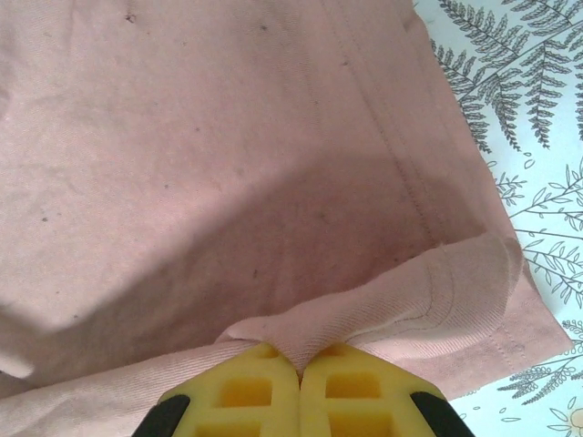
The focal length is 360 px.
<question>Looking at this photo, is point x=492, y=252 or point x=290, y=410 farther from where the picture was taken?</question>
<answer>Point x=492, y=252 is further away.</answer>
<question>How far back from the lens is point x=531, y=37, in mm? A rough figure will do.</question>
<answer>Close to 153 mm.</answer>
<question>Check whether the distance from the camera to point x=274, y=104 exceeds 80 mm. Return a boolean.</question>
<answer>true</answer>
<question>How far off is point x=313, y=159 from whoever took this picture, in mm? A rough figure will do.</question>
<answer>It's 165 mm away.</answer>
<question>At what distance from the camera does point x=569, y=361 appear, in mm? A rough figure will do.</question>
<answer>Roughly 168 mm.</answer>
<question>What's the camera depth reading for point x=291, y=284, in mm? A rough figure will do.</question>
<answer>170 mm.</answer>
